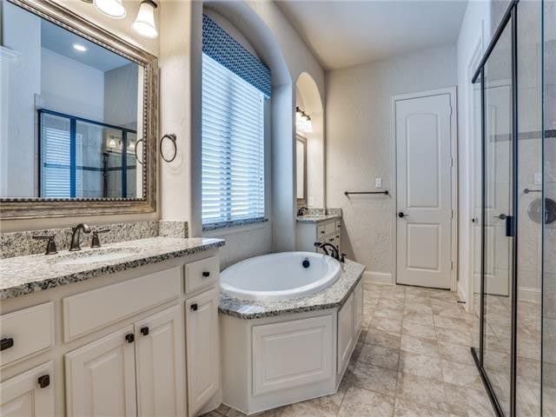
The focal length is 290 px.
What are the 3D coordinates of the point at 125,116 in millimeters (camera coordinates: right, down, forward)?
(-851, -511, 1598)

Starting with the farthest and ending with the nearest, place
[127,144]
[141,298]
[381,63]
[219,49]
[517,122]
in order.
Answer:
[381,63] → [219,49] → [127,144] → [517,122] → [141,298]

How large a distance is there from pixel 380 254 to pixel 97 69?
3409 mm

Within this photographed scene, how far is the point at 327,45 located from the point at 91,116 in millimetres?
2796

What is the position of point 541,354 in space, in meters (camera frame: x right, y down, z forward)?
(1.08, 0.60, 1.17)

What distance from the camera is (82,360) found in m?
0.90

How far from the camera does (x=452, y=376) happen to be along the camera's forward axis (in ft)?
5.84

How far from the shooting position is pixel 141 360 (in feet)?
3.61

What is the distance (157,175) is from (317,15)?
2257mm

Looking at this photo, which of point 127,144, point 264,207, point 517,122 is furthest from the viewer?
point 264,207

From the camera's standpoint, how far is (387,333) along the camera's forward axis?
7.71 feet

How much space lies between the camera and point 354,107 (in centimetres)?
378

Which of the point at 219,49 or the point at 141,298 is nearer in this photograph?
the point at 141,298

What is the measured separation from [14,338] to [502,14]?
272cm

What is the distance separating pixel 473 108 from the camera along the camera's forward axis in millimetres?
2383

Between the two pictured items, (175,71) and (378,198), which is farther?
(378,198)

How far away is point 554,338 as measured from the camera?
1110 mm

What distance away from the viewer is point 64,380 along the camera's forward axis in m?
0.86

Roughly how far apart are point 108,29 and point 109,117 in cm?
46

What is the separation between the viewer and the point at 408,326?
2471mm

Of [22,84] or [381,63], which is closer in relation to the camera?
[22,84]

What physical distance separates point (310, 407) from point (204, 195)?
4.97 ft

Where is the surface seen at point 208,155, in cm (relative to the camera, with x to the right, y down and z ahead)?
(-54, -40, 220)
